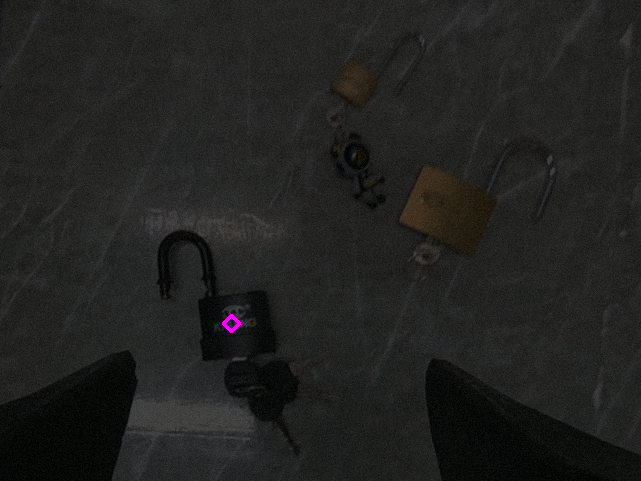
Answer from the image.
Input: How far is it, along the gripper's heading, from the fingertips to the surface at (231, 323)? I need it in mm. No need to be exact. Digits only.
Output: 155
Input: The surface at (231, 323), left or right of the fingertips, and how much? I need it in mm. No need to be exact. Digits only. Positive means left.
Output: 47
